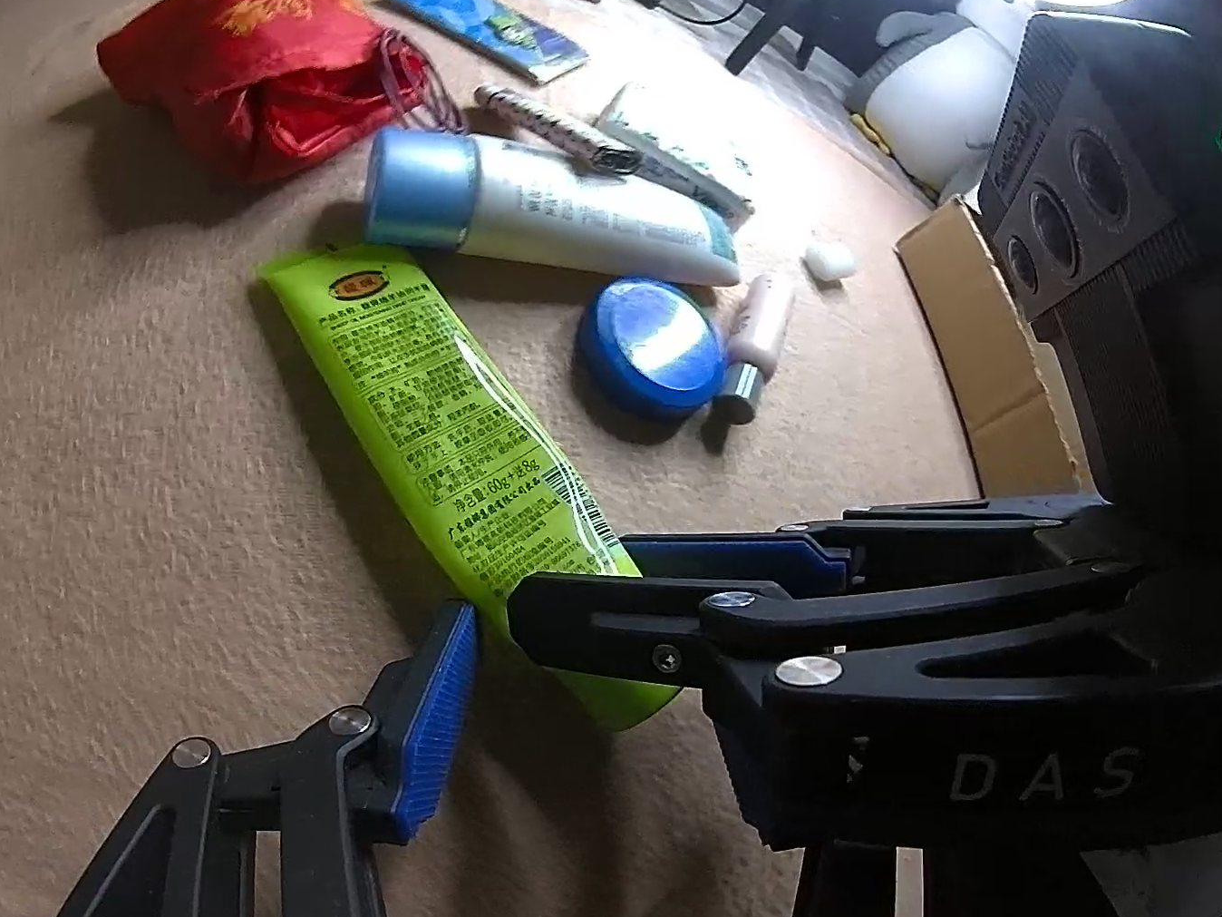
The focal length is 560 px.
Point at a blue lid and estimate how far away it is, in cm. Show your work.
Location: (648, 341)
Edges: (608, 284), (693, 411)
Size in the image = sqrt((693 - 608)**2 + (411 - 284)**2) = 153 px
True size ~ 4.9 cm
Distance = focal length * true size / size in the image = 560 * 4.9 / 153 = 17.9 cm
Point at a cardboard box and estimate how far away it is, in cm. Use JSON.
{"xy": [1005, 378], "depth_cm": 25.9}
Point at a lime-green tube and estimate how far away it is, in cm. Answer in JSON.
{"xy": [492, 497], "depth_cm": 12.6}
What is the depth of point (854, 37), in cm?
41.8
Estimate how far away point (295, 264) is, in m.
0.133
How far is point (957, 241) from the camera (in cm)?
28.5
